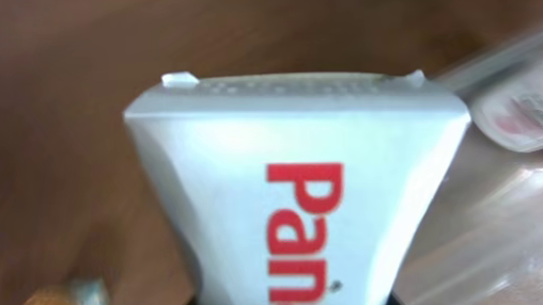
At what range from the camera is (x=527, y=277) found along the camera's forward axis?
0.963ft

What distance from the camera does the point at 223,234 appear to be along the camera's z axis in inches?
2.25

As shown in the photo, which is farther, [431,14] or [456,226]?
[431,14]

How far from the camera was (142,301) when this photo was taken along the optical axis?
296 millimetres

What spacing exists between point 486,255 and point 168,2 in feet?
1.240

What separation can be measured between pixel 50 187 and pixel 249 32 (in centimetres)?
22.4

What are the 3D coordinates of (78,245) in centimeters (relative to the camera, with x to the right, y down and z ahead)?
(-16.2, 7.9, 30.4)

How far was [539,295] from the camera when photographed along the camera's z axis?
0.291 m

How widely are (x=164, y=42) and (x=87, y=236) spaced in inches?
7.30

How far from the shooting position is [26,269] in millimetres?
302

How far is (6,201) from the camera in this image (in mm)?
311

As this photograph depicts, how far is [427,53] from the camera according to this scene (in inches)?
12.85

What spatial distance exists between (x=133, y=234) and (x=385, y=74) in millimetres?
269

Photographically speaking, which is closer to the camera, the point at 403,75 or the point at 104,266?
the point at 104,266

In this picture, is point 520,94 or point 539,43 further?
point 539,43

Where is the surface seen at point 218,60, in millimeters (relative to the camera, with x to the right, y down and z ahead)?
(-49, -86, 329)

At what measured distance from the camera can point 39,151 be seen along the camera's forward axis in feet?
1.042

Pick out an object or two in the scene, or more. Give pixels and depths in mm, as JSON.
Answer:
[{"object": "tub", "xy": [532, 225], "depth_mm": 300}, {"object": "white box", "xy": [296, 194], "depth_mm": 53}]
